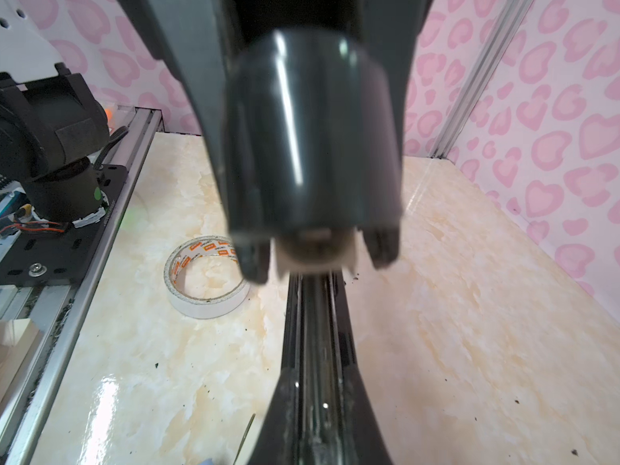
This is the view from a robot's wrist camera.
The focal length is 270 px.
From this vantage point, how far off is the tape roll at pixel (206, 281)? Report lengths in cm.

Estimated at 31.4 cm.

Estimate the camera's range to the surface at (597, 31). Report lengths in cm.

Close to 45.3 cm.

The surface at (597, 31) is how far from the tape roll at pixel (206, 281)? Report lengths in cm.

My estimate is 74.5 cm.

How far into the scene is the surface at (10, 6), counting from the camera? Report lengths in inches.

The depth is 8.4 in.

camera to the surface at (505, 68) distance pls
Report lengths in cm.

The surface at (505, 68) sits about 60.6 cm away.

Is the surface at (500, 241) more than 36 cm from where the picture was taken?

Yep

